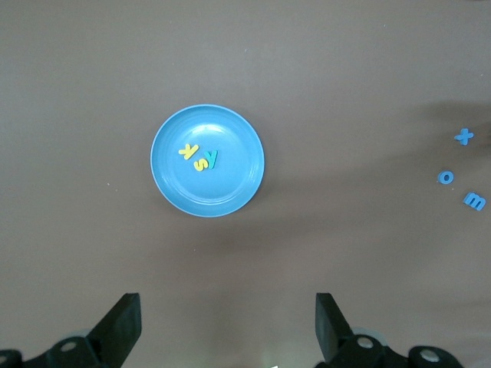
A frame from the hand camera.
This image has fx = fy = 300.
<question>tool tip to the blue plate at column 222, row 192, distance please
A rough figure will do. Tell me briefly.</question>
<answer>It's 39 centimetres.</answer>
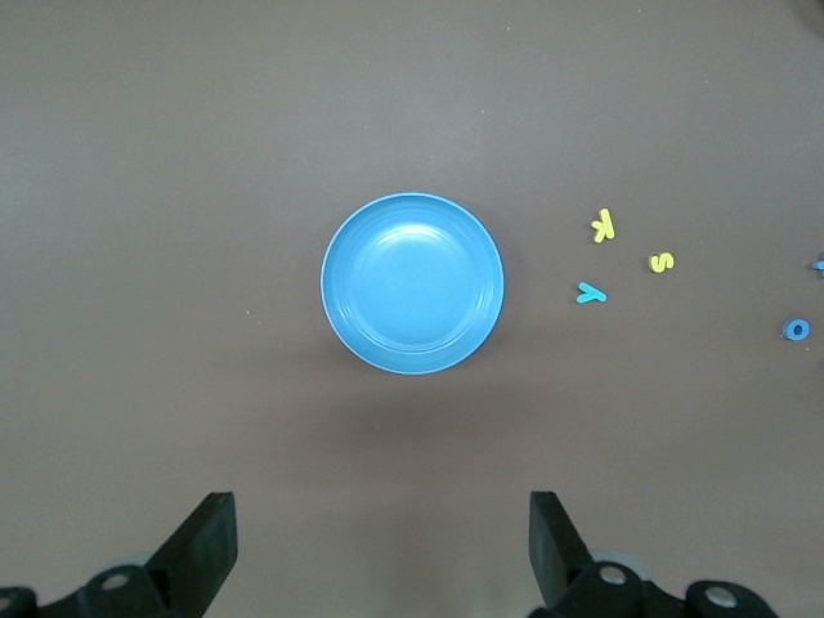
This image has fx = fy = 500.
<question>tool tip to the blue plate at column 412, row 283, distance please
A rough figure will do. Tell me briefly.</question>
<answer>It's 41 centimetres.</answer>
